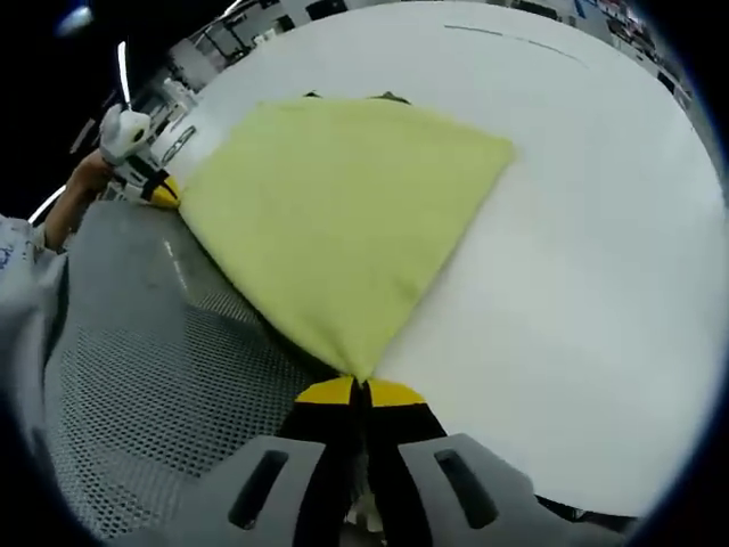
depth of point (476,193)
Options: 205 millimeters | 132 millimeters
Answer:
132 millimeters
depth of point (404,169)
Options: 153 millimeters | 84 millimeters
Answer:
153 millimeters
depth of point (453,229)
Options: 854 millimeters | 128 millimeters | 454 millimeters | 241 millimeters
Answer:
128 millimeters
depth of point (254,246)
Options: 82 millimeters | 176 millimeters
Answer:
176 millimeters
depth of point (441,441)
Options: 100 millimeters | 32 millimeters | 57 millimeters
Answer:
57 millimeters
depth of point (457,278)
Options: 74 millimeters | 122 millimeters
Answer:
122 millimeters
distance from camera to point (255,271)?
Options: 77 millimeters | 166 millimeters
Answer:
166 millimeters
